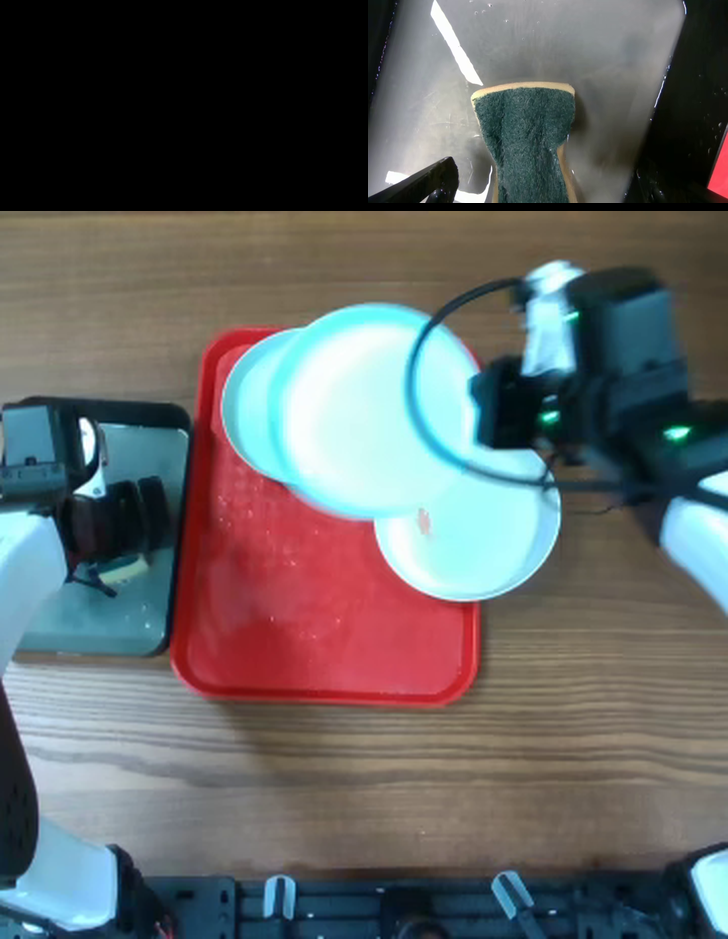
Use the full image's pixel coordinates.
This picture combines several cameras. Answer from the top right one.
Q1. the sponge at [526, 141] relative to the jaws, all three axes please
[cm]
A1. left 1.0, up 1.6, forward 0.1

Q2. What move do the gripper fingers need, in their own frame, to reach the grey metal tray at [593, 67] (cm)?
A2. right 2.9, up 4.0, forward 4.3

